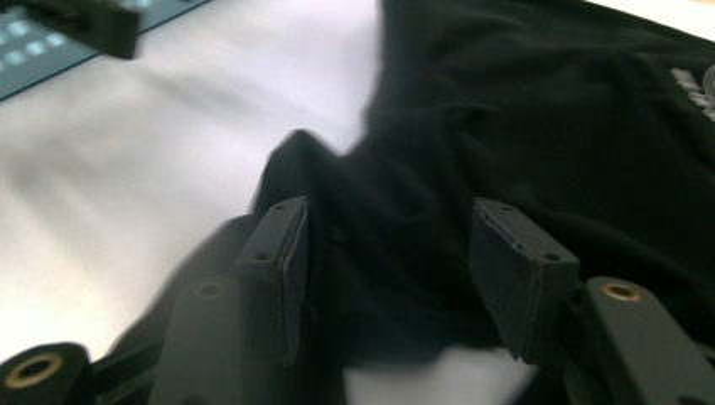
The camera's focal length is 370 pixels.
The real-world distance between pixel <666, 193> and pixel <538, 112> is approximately 7 centimeters.
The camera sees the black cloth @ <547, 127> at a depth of 19 centimeters.
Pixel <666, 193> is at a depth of 16 centimeters.
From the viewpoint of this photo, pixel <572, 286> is 7 centimeters away.
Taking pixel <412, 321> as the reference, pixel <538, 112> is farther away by 6 centimeters.
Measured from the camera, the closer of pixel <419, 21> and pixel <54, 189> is pixel <54, 189>.
